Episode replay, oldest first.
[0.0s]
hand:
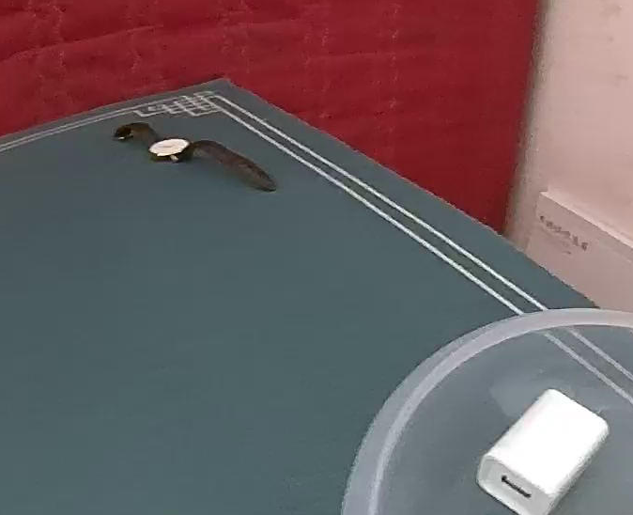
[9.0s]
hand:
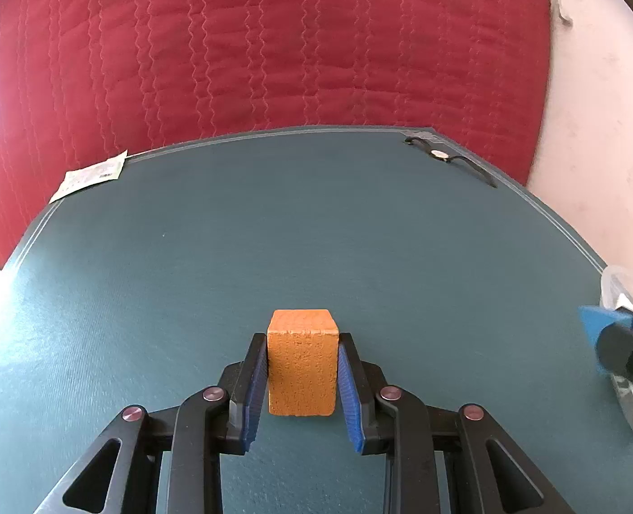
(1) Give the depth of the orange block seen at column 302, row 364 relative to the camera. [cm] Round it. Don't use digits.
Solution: eleven centimetres
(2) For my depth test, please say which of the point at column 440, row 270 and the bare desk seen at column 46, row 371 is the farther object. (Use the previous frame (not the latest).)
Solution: the point at column 440, row 270
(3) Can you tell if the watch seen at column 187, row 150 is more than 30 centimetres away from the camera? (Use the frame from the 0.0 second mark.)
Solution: yes
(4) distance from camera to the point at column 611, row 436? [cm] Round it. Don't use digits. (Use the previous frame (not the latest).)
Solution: twenty-one centimetres
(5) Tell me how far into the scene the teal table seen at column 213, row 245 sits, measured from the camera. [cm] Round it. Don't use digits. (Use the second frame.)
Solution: twenty-two centimetres
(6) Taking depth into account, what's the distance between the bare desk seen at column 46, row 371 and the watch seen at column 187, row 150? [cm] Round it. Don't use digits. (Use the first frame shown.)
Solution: twenty-three centimetres
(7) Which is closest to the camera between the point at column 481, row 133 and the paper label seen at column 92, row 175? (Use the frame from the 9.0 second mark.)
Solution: the paper label seen at column 92, row 175
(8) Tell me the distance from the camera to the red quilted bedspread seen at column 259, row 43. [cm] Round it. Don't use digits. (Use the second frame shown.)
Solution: thirty-eight centimetres
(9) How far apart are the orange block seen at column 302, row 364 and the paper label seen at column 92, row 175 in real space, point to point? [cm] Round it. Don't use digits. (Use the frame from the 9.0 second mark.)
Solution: forty-seven centimetres
